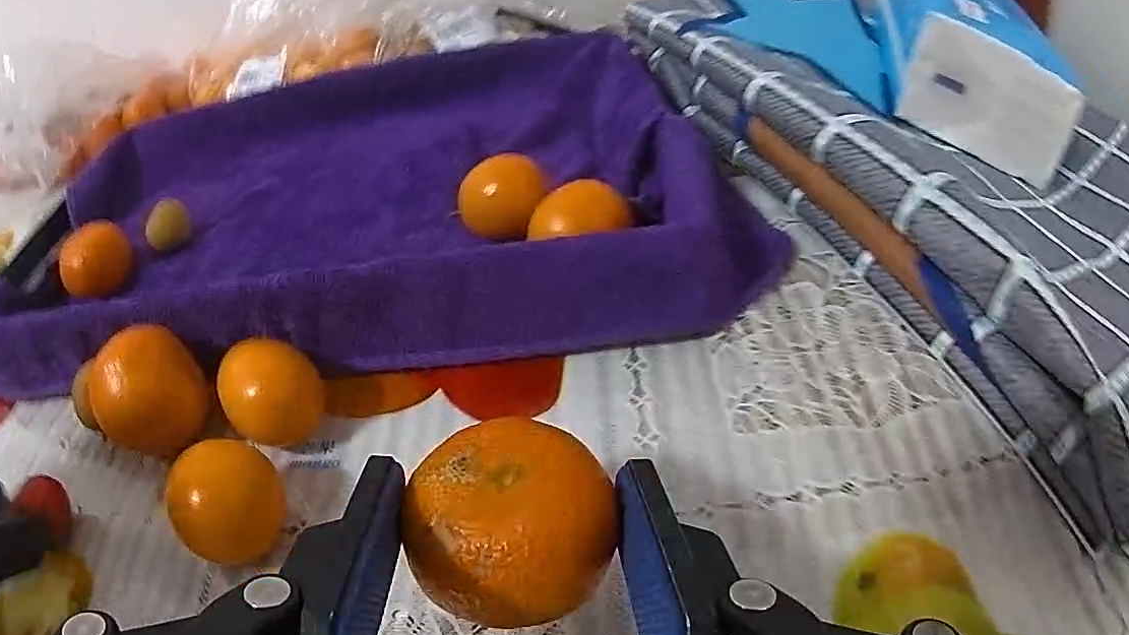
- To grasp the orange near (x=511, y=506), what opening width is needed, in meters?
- Just about 0.039 meters.
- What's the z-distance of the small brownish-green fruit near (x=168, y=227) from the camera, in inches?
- Estimated at 10.7 inches.
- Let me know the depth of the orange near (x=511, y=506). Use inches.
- I'd say 4.0 inches.
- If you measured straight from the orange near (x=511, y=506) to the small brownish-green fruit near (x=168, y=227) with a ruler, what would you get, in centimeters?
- Best guess: 24.9 centimeters.
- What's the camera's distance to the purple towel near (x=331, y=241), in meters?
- The purple towel near (x=331, y=241) sits about 0.260 meters away.
